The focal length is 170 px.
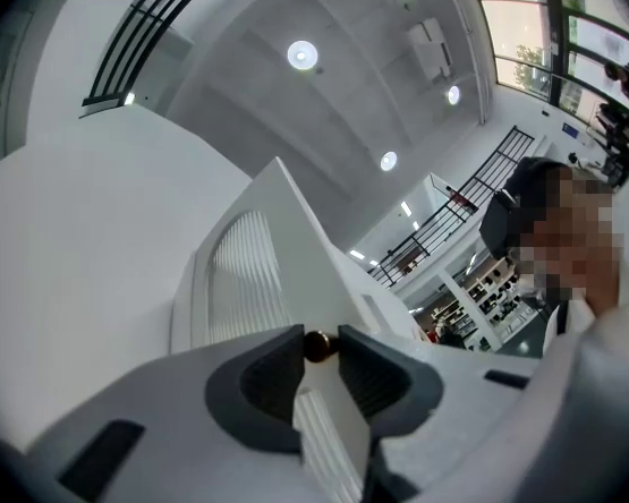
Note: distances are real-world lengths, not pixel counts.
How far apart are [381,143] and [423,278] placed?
154.56 inches

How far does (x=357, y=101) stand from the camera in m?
3.19

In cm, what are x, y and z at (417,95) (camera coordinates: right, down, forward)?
(275.3, -420.7, 309.7)

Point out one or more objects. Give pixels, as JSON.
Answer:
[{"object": "small brass knob", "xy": [319, 344]}]

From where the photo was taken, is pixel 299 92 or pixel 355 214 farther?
pixel 355 214

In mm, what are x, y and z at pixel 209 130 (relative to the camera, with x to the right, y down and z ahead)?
(-2348, -2597, 2918)

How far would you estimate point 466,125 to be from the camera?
3.58 m

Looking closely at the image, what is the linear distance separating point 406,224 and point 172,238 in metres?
6.66

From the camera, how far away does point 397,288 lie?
451.8 cm

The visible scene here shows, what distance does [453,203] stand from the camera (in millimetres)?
4085

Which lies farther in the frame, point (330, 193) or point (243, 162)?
point (330, 193)

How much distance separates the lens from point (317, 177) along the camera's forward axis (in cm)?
453.9

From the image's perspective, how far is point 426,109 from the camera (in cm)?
335.5

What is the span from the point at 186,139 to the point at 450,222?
19.964 ft

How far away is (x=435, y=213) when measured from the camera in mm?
4519

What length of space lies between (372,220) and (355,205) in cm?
97.3

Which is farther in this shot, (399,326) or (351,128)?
(351,128)

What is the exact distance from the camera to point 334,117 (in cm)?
344.9
